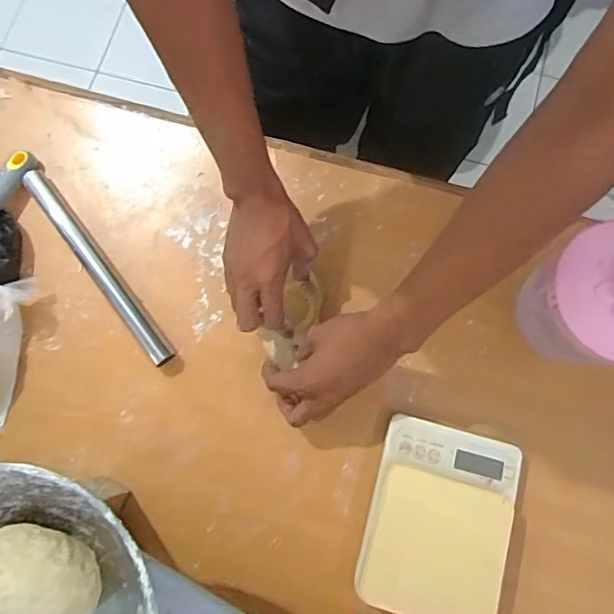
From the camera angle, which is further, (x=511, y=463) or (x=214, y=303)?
(x=214, y=303)

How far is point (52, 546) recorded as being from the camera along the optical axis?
0.397 meters

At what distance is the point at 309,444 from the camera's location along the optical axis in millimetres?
582

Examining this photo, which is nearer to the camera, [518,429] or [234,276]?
[234,276]

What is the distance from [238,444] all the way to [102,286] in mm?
232

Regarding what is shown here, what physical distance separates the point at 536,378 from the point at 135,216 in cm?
49.1

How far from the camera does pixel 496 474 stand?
1.792 feet

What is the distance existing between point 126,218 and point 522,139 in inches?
18.09

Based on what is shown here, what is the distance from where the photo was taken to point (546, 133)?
1.012ft

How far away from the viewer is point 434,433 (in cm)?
55.6

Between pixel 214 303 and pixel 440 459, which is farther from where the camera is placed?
pixel 214 303

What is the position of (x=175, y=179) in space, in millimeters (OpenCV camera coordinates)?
(-156, -154, 635)

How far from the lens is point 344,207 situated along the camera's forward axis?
2.025 feet

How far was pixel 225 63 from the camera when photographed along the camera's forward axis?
0.410 m

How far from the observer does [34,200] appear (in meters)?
0.633

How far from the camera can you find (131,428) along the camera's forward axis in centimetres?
59.2

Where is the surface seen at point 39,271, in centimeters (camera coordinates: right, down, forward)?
(-30.0, -4.2, 61.4)

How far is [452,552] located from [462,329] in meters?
0.216

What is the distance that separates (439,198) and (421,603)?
1.327 feet

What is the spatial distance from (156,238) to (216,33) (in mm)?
287

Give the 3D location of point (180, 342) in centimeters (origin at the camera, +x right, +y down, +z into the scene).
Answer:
(-13.9, 3.7, 60.4)
